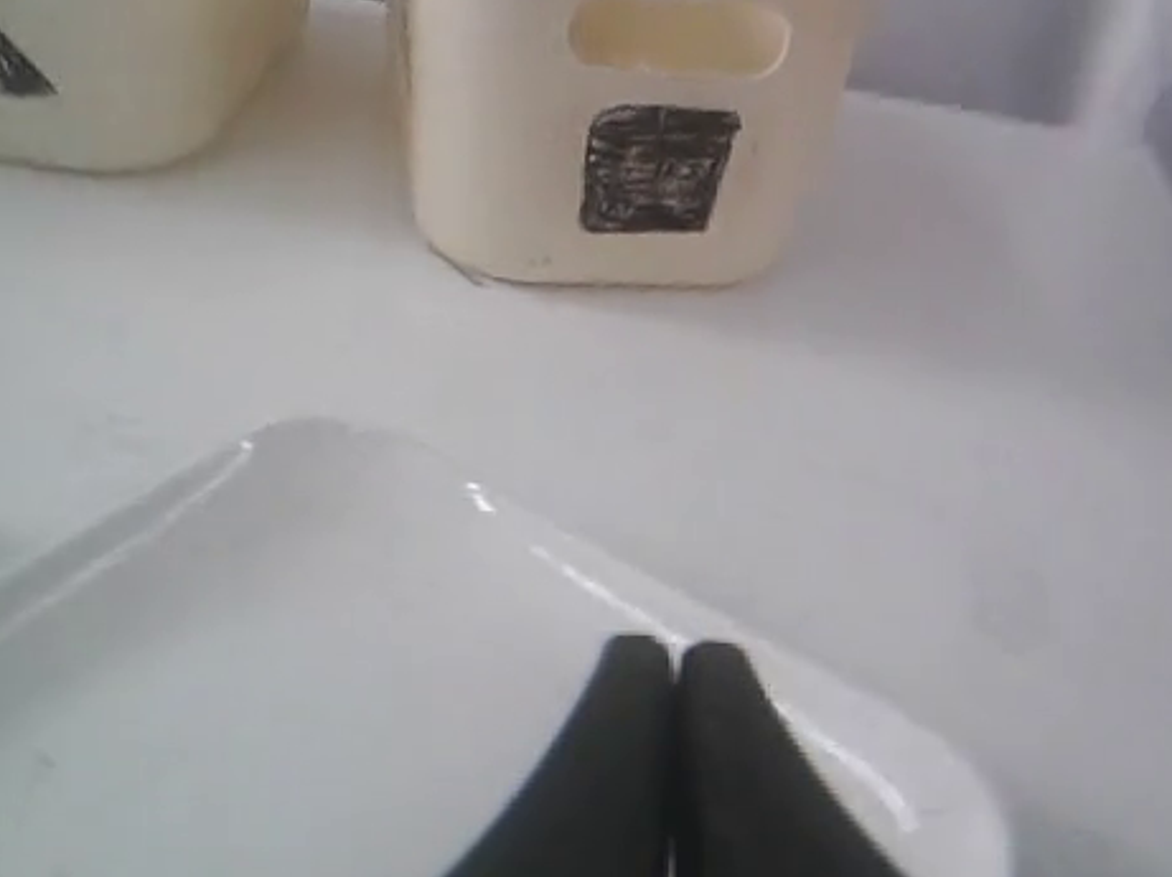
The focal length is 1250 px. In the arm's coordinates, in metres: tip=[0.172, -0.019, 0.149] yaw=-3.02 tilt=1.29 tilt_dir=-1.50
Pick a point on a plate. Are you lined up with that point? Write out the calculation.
Plate: at (247, 771)
Where the gripper would land if it went straight down: below the picture
Error right in the picture ≈ -0.074 m
Error up in the picture ≈ 0.114 m
Picture right, in the arm's axes = (cos(yaw), sin(yaw)) = (cos(-3.02), sin(-3.02)) = (-0.993, -0.121)
Picture up, in the arm's axes = (-sin(yaw), cos(yaw)) = (0.121, -0.993)
Move = error right × picture right + error up × picture up = -0.074 × (-0.993, -0.121) + 0.114 × (0.121, -0.993) = (0.087, -0.104) m
New position = tip + move = (0.172, -0.019) + (0.087, -0.104) = (0.259, -0.123) m
Distance to move = √(0.087² + (-0.104)²) = 0.136 m
Lined up (within 0.02 m)? 0.136 ≥ 0.02, so no
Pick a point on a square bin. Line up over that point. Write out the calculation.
Square bin: at (629, 59)
Where the gripper would land if it went straight down: below the picture
Error right in the picture ≈ 0.000 m
Error up in the picture ≈ 0.389 m
Picture right, in the arm's axes = (cos(yaw), sin(yaw)) = (cos(-3.02), sin(-3.02)) = (-0.993, -0.121)
Picture up, in the arm's axes = (-sin(yaw), cos(yaw)) = (0.121, -0.993)
Move = error right × picture right + error up × picture up = 0.000 × (-0.993, -0.121) + 0.389 × (0.121, -0.993) = (0.047, -0.386) m
New position = tip + move = (0.172, -0.019) + (0.047, -0.386) = (0.219, -0.405) m
Distance to move = √(0.047² + (-0.386)²) = 0.389 m
Lined up before moving (within 0.02 m)? 0.389 ≥ 0.02, so no
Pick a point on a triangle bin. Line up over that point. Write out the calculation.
Triangle bin: at (39, 6)
Where the gripper would land if it went straight down: below the picture
Error right in the picture ≈ -0.213 m
Error up in the picture ≈ 0.375 m
Picture right, in the arm's axes = (cos(yaw), sin(yaw)) = (cos(-3.02), sin(-3.02)) = (-0.993, -0.121)
Picture up, in the arm's axes = (-sin(yaw), cos(yaw)) = (0.121, -0.993)
Move = error right × picture right + error up × picture up = -0.213 × (-0.993, -0.121) + 0.375 × (0.121, -0.993) = (0.257, -0.347) m
New position = tip + move = (0.172, -0.019) + (0.257, -0.347) = (0.429, -0.366) m
Distance to move = √(0.257² + (-0.347)²) = 0.432 m
Lined up before moving (within 0.02 m)? 0.432 ≥ 0.02, so no
